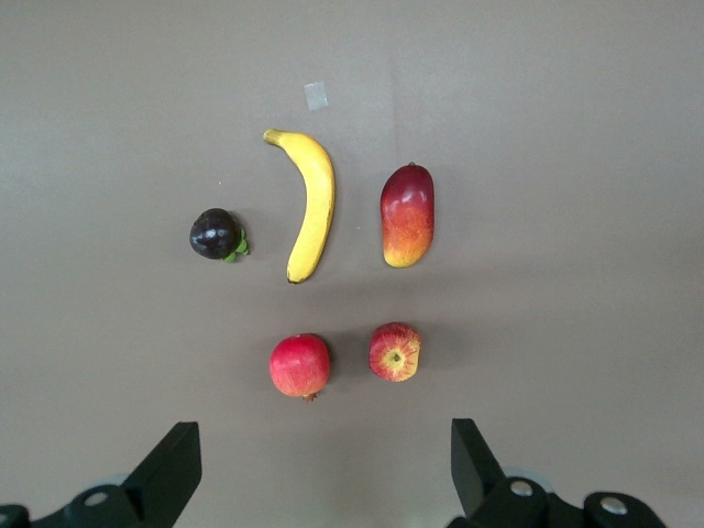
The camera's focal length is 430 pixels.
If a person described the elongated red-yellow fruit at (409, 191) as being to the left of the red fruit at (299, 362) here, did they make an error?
Yes
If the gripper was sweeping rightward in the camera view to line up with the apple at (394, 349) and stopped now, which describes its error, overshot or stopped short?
Stopped short
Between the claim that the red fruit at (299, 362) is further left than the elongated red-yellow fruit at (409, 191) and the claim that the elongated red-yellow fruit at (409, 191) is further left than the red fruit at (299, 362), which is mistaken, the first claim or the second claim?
The second claim
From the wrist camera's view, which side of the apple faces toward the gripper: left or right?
Left
